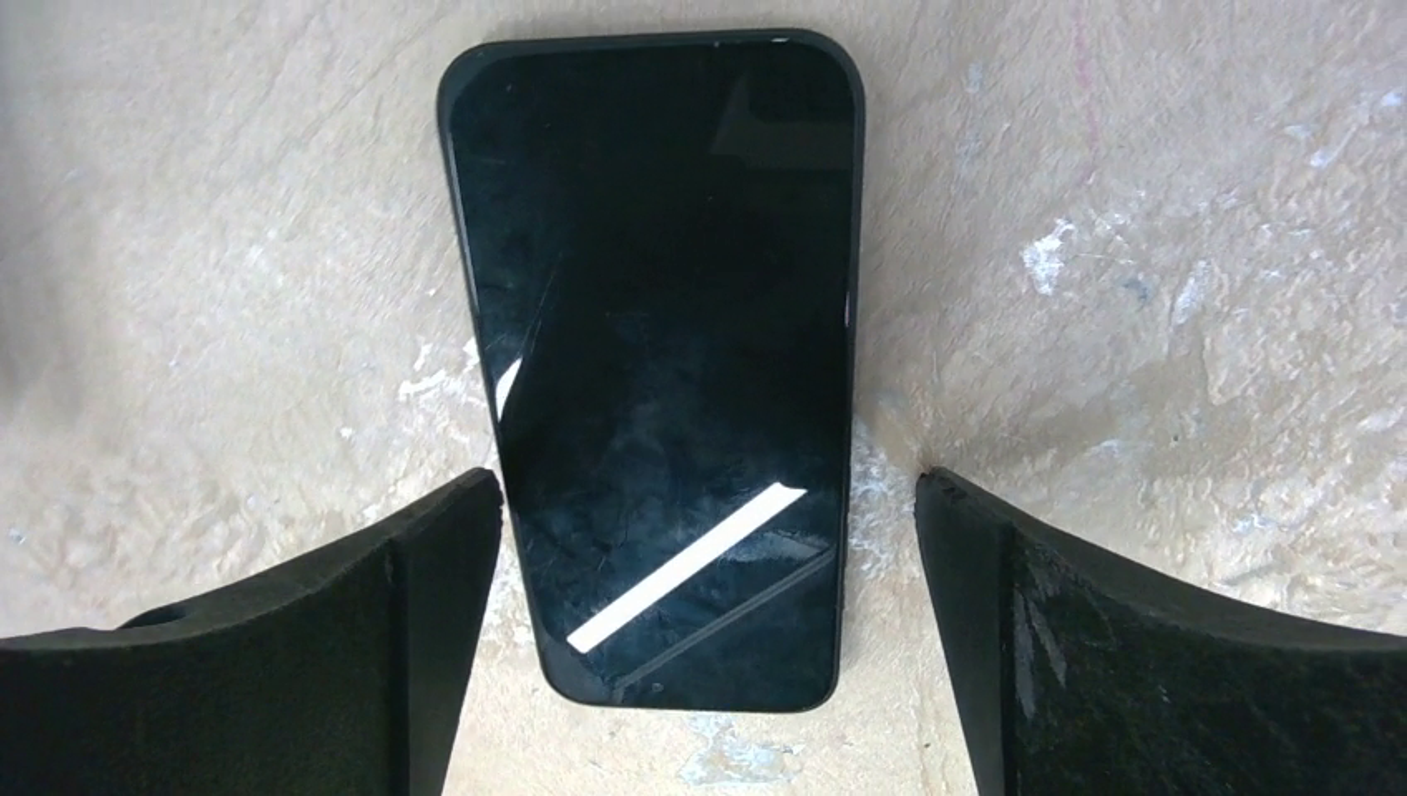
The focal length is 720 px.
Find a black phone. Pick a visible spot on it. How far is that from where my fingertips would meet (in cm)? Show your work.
Where the fingertips would meet: pixel (709, 483), depth ≈ 15.0 cm
Black phone: pixel (652, 153), depth ≈ 12.2 cm
Forward = object depth - fingertip depth = 12.2 - 15.0 = -2.8 cm
Right of the fingertips ≈ -0.9 cm
Down from the fingertips ≈ -5.9 cm
Distance = √(forward² + right² + down²) = √((-2.8)² + (-0.9)² + (-5.9)²) = 6.6 cm
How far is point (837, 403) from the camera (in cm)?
14.0
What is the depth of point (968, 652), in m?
0.120
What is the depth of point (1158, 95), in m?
0.116
